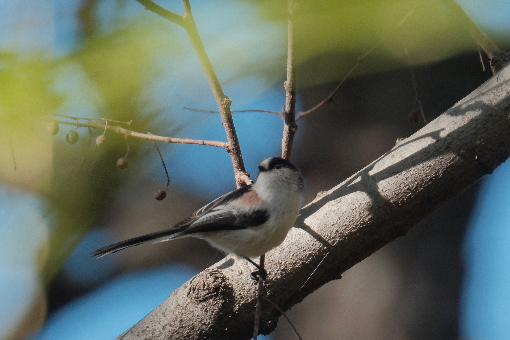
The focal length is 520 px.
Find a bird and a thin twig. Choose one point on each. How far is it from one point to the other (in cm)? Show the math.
Bird: at (240, 216), depth ≈ 28.8 cm
Thin twig: at (148, 134), depth ≈ 26.8 cm
Offset in the image plane ≈ 6.5 cm
Depth offset = 28.8 - 26.8 = 2.0 cm
Straight-line distance = √(offset in the image plane² + depth offset²) = √(6.5² + 2.0²) = 6.8 cm
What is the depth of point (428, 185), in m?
0.241
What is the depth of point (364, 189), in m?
0.252
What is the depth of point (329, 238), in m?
0.248
